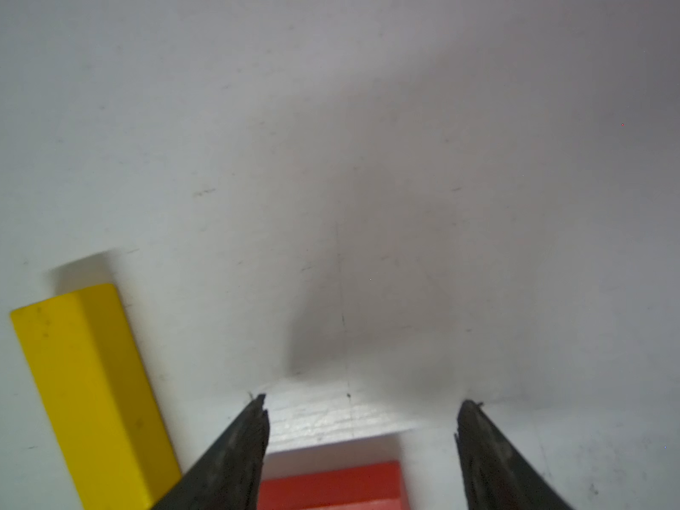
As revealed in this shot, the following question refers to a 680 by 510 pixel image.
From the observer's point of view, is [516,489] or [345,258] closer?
[516,489]

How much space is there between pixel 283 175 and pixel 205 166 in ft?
0.095

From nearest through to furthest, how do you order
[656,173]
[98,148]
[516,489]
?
1. [516,489]
2. [656,173]
3. [98,148]

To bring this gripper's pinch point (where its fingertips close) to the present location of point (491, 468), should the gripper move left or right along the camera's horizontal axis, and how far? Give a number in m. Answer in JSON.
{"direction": "right", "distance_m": 0.031}

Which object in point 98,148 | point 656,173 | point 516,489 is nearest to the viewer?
point 516,489

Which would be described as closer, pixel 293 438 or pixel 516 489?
pixel 516 489

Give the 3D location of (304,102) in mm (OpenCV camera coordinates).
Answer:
(-12, -50, 101)

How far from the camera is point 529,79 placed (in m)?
0.092

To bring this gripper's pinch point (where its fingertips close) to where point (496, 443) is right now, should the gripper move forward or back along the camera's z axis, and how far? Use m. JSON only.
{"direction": "back", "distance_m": 0.020}

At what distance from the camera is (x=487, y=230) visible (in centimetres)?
9.9

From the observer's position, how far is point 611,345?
0.098 metres

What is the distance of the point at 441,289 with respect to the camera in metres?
0.103

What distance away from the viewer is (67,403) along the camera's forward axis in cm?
10.9

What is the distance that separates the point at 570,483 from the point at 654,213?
96 millimetres

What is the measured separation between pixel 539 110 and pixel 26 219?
0.193 m

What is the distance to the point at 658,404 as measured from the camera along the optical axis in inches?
3.85

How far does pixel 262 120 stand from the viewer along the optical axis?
10.3 centimetres

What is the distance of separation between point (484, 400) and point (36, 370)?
0.541 feet

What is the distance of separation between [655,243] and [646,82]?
0.162ft

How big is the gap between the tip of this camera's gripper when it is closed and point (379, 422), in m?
0.019

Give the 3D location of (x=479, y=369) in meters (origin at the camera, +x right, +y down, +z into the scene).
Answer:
(0.052, 0.039, 0.104)

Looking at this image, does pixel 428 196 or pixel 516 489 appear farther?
pixel 428 196

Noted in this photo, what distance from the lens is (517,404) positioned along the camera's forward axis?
0.338ft

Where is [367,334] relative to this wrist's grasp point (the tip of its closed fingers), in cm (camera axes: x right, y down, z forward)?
(0.1, -2.3, 1.4)

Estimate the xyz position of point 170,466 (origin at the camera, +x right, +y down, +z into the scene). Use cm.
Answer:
(-6.8, 8.0, 11.8)

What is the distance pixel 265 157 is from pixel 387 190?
45 millimetres

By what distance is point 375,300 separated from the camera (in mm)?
106
